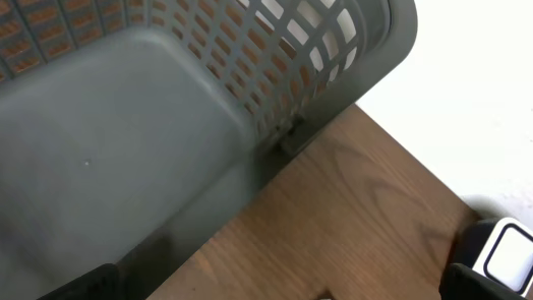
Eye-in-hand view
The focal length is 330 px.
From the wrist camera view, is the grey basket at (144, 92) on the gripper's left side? Yes.
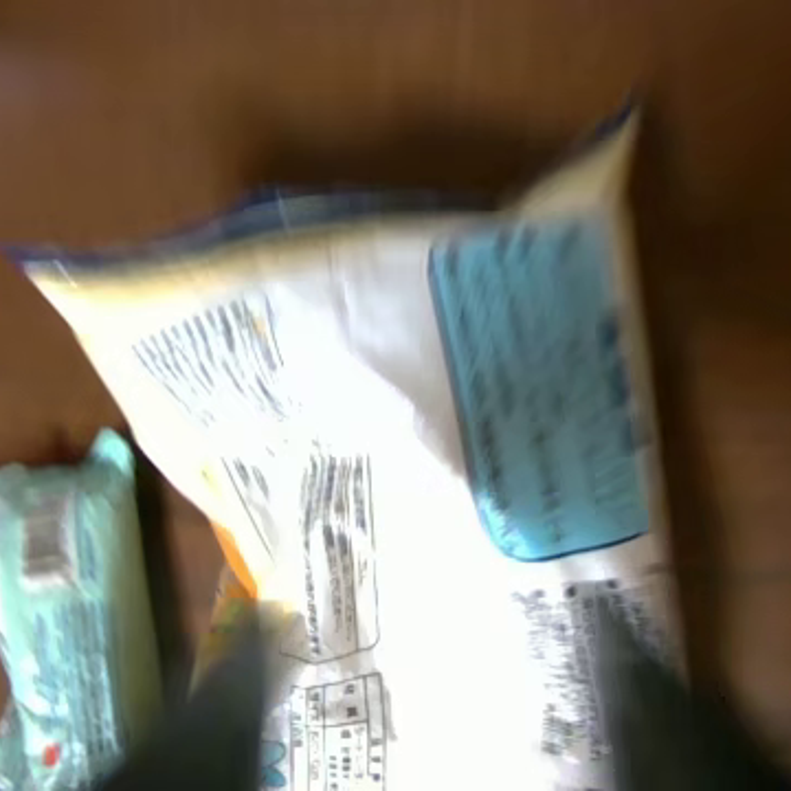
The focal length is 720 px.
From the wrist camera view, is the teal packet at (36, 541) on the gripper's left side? Yes.
